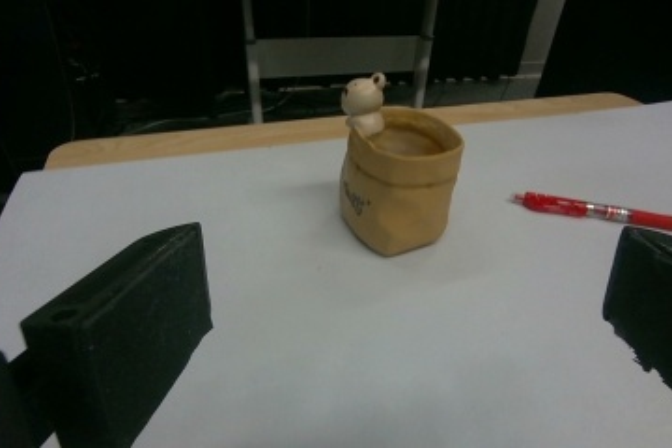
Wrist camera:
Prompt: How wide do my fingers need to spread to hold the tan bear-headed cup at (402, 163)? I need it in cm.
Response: 7.5 cm

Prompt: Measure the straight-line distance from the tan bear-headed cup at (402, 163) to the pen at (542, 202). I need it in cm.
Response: 16.2 cm

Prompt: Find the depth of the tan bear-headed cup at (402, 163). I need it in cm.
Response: 23.7 cm

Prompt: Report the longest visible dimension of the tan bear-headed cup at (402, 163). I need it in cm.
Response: 10.7 cm

